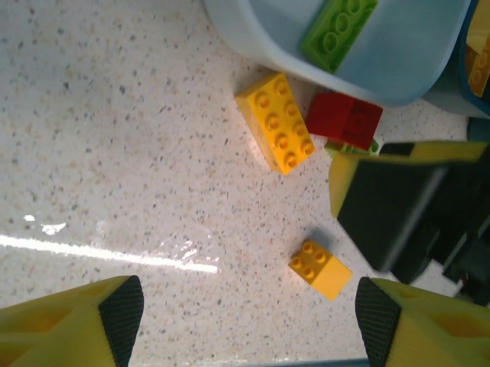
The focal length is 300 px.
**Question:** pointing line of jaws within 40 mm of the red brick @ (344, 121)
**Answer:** no

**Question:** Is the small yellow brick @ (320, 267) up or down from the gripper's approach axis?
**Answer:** down

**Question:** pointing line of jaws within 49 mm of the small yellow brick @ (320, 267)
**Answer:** no

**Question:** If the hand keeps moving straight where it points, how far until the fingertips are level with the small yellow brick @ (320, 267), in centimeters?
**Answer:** 12.0

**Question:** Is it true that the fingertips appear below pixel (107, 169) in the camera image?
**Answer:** yes

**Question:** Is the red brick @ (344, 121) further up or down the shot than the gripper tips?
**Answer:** up

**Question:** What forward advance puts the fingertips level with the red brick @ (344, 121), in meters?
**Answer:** 0.130

